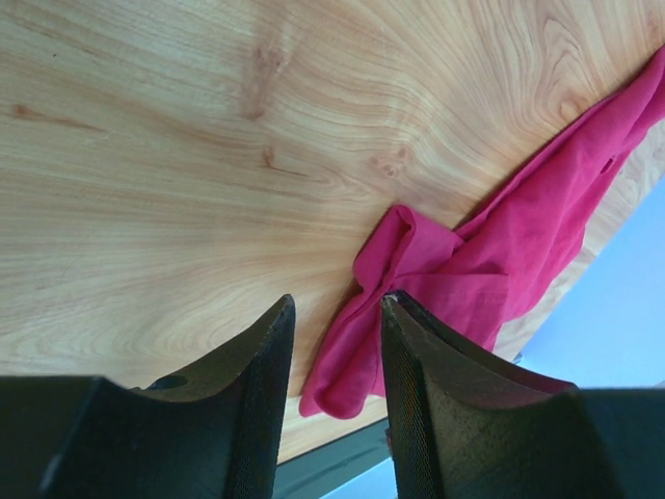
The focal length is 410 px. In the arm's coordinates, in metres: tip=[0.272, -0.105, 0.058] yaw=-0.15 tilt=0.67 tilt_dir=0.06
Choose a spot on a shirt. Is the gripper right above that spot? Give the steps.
Shirt: at (358, 353)
Spot straight below the gripper: (265, 236)
Gap right in the picture ≈ 0.046 m
Gap up in the picture ≈ -0.111 m
Picture right, in the arm's axes = (cos(yaw), sin(yaw)) = (cos(-0.15), sin(-0.15)) = (0.989, -0.149)
Picture up, in the arm's axes = (-sin(yaw), cos(yaw)) = (0.149, 0.989)
Move = gap right × picture right + gap up × picture up = 0.046 × (0.989, -0.149) + (-0.111) × (0.149, 0.989) = (0.029, -0.117) m
Target = tip + move = (0.272, -0.105) + (0.029, -0.117) = (0.301, -0.222) m
Length of the move = √(0.029² + (-0.117)²) = 0.121 m
Lined up (within 0.02 m)? 0.121 ≥ 0.02, so no
